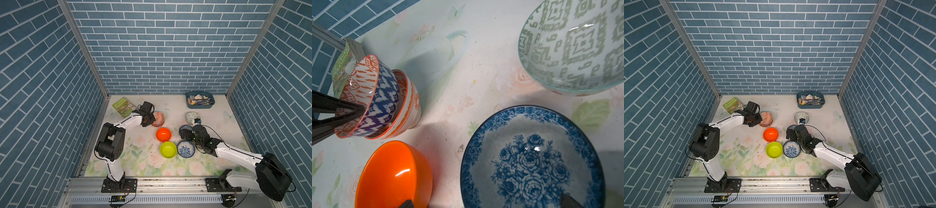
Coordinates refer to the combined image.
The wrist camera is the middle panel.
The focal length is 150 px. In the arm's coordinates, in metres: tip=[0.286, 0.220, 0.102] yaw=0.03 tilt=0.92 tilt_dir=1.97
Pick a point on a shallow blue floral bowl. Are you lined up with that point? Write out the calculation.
Shallow blue floral bowl: pixel (529, 177)
Where the gripper would land if it went straight down: (517, 194)
Gap right in the picture: about 0.014 m
Gap up in the picture: about 0.017 m
Picture right, in the arm's axes = (cos(yaw), sin(yaw)) = (cos(0.03), sin(0.03)) = (1.000, 0.030)
Picture up, in the arm's axes = (-sin(yaw), cos(yaw)) = (-0.030, 1.000)
Move = gap right * picture right + gap up * picture up = 0.014 * (1.000, 0.030) + 0.017 * (-0.030, 1.000) = (0.013, 0.017) m
Target = tip + move = (0.286, 0.220) + (0.013, 0.017) = (0.299, 0.237) m
Length of the move = sqrt(0.013^2 + 0.017^2) = 0.021 m
Lined up (within 0.02 m)? 0.021 >= 0.02, so no
